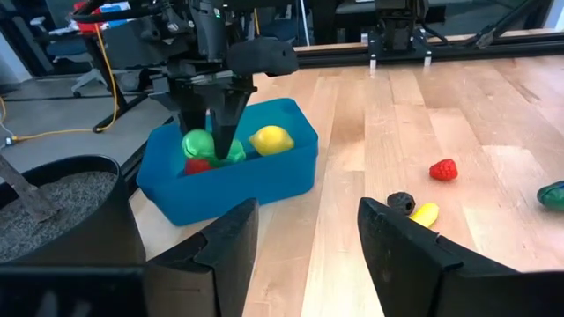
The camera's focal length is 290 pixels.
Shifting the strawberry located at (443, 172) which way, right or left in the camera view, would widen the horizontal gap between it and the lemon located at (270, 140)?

right

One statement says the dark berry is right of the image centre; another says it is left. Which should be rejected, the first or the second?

the second

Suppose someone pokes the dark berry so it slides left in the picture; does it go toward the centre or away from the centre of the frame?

toward the centre

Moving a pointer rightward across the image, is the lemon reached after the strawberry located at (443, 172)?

no

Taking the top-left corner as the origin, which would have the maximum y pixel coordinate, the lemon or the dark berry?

the dark berry

